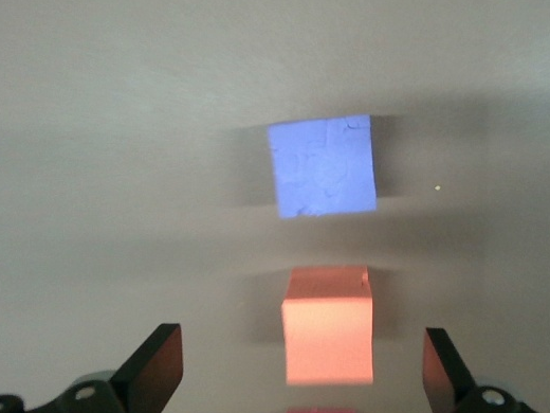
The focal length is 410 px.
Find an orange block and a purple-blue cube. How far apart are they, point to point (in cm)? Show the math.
Orange block: pixel (327, 307), depth ≈ 26.6 cm
Purple-blue cube: pixel (322, 158), depth ≈ 24.8 cm
Offset across the image ≈ 9.5 cm
Depth offset = 26.6 - 24.8 = 1.8 cm
Distance = √(offset across the image² + depth offset²) = √(9.5² + 1.8²) = 9.7 cm
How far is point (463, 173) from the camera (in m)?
0.307
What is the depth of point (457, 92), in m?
0.295
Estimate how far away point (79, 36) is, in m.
0.295
